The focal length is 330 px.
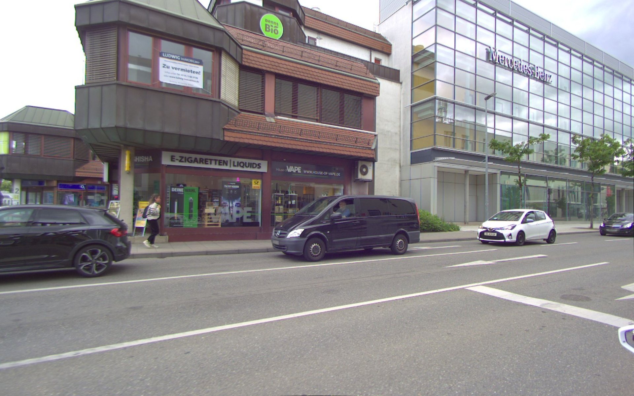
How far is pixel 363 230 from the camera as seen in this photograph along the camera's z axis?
9.81m

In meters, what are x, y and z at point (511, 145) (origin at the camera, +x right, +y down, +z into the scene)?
(12.42, -3.39, 20.97)

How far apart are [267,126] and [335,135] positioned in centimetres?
325

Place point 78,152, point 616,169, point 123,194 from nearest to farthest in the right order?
point 123,194, point 78,152, point 616,169

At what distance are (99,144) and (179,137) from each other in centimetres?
300

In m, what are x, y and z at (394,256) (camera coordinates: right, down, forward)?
(2.23, 1.61, 9.75)

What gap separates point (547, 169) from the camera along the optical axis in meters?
30.6

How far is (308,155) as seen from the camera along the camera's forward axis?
14.9 meters

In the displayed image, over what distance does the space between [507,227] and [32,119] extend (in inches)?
1353

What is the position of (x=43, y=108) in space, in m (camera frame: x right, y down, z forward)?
(-23.58, -7.59, 27.73)

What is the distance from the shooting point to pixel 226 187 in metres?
13.2

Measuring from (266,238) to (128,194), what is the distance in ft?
17.4

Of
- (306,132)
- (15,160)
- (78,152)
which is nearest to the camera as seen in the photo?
(306,132)

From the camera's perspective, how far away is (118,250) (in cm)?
694

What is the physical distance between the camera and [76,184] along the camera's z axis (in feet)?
92.6

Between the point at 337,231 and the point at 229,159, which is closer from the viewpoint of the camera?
the point at 337,231

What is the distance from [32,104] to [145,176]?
1824cm

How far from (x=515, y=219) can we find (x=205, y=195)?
16.1 m

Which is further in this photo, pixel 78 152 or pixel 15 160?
pixel 78 152

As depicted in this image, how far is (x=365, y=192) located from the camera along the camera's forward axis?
16432mm

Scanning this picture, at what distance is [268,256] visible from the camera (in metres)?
9.44

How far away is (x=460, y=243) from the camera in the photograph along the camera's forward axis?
13802 mm

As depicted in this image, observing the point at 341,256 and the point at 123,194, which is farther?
the point at 123,194
